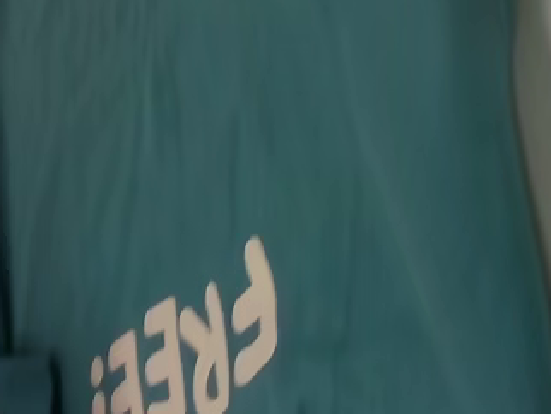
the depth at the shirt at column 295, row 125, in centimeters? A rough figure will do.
37
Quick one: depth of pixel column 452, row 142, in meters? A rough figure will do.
0.29
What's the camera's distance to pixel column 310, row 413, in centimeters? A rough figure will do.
34
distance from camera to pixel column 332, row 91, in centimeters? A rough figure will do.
35
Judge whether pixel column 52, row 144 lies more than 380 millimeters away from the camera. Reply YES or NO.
YES
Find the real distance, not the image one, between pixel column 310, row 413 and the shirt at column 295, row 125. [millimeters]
100
